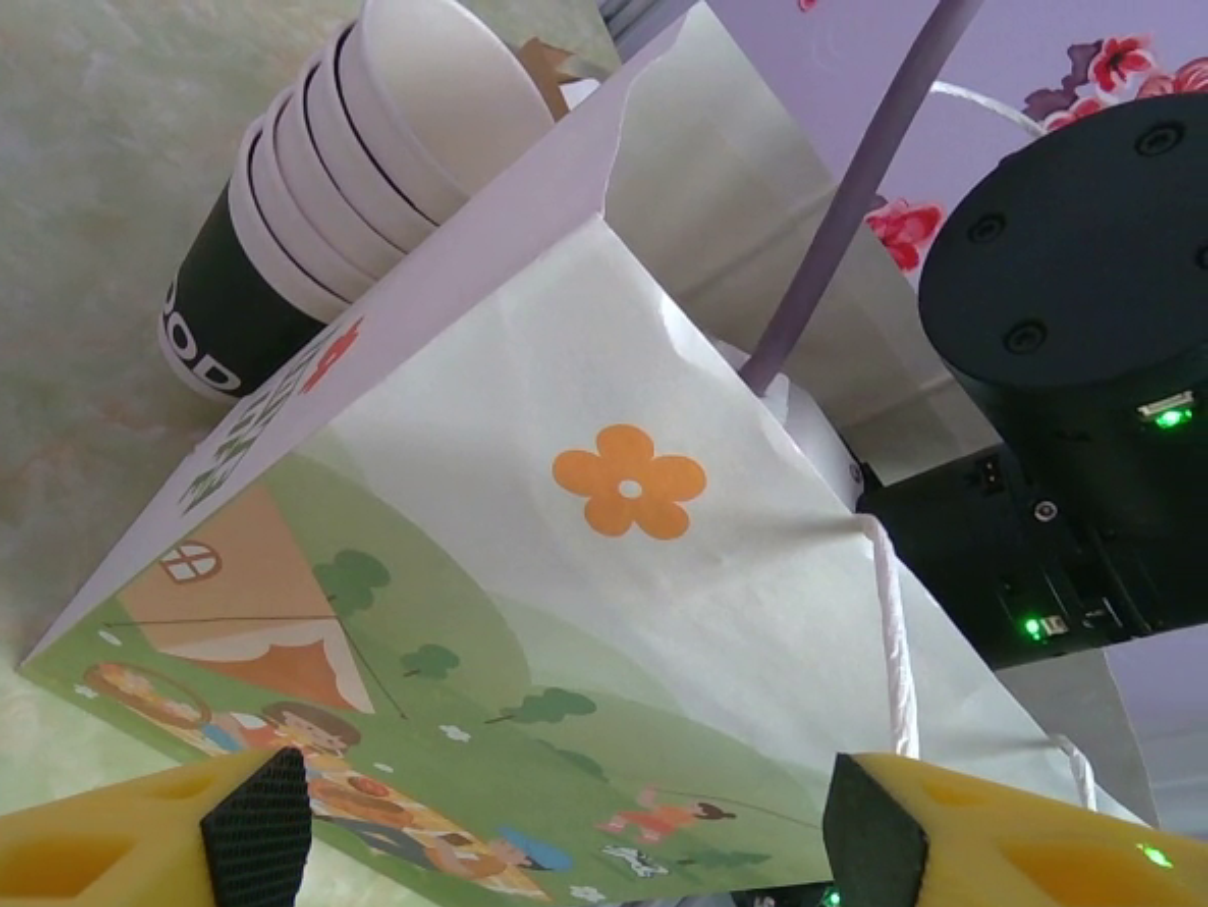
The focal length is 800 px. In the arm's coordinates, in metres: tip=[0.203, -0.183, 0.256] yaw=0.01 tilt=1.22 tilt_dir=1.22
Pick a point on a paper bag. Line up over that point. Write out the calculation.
Paper bag: pixel (504, 559)
Where the gripper would land: (16, 882)
Gap right in the picture ≈ 0.021 m
Gap up in the picture ≈ 0.046 m
Picture right, in the arm's axes = (cos(yaw), sin(yaw)) = (cos(0.01), sin(0.01)) = (1.000, 0.010)
Picture up, in the arm's axes = (-sin(yaw), cos(yaw)) = (-0.010, 1.000)
Move = gap right * picture right + gap up * picture up = 0.021 * (1.000, 0.010) + 0.046 * (-0.010, 1.000) = (0.021, 0.046) m
New position = tip + move = (0.203, -0.183) + (0.021, 0.046) = (0.224, -0.137) m
Distance to move = sqrt(0.021^2 + 0.046^2) = 0.051 m
Already lined up (within 0.02 m)? 0.051 >= 0.02, so no
